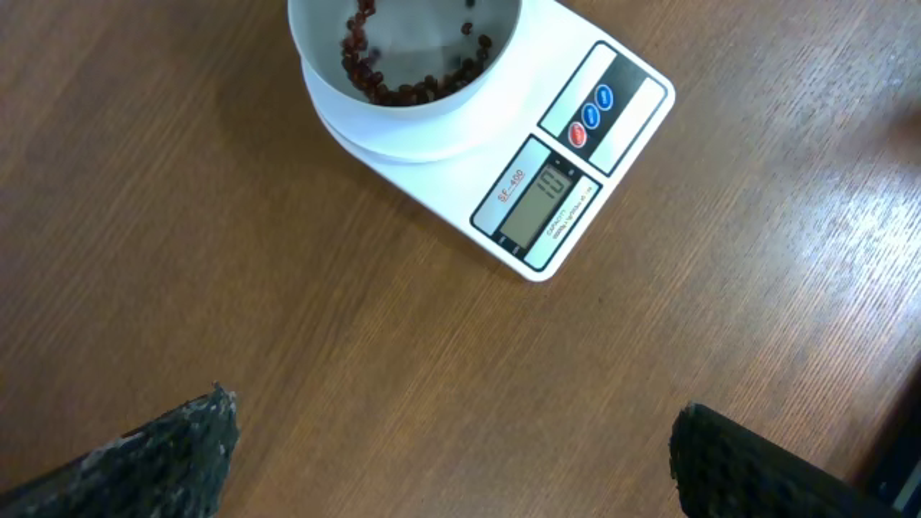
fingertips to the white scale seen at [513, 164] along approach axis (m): 0.214
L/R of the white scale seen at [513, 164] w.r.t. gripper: right
